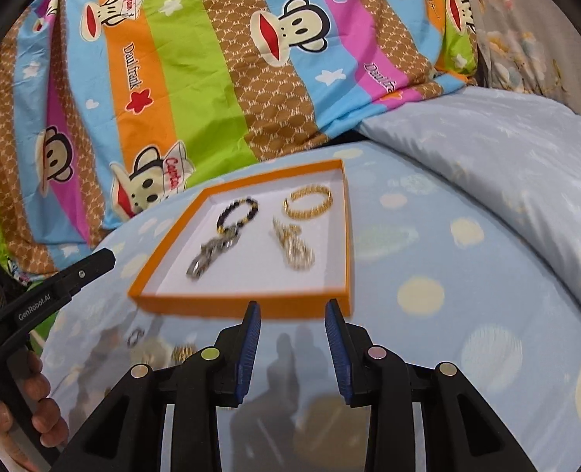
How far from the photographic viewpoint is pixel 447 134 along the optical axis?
26.8 centimetres

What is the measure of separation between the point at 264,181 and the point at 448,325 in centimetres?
27.3

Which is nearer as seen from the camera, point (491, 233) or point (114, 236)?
point (491, 233)

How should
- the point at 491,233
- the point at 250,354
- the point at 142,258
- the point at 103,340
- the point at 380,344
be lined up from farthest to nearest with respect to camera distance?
the point at 142,258, the point at 103,340, the point at 491,233, the point at 380,344, the point at 250,354

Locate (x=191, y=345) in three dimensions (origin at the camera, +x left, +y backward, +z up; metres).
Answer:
(0.078, -0.164, -0.085)

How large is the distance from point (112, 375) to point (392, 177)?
15.04 inches

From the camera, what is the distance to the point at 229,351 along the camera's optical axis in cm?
7.8

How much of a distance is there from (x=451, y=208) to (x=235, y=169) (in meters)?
0.364

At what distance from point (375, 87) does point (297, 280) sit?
46.0 cm

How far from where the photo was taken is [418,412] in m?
0.089

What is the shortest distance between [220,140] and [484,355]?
0.508m

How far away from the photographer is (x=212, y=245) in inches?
9.62

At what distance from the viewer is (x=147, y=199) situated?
0.447 m

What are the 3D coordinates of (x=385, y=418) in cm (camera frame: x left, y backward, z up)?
(-2.5, -4.6, -4.7)

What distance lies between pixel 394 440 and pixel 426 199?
24.0 centimetres

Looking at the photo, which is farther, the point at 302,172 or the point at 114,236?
the point at 114,236

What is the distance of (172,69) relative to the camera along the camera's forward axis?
0.405 meters

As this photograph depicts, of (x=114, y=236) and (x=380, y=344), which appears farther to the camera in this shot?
(x=114, y=236)

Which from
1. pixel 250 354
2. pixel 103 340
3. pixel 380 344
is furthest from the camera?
pixel 103 340

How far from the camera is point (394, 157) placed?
1.055ft

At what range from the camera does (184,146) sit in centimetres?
43.2

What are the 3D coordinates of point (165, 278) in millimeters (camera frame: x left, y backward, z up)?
(140, -242, -47)

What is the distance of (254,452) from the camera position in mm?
93
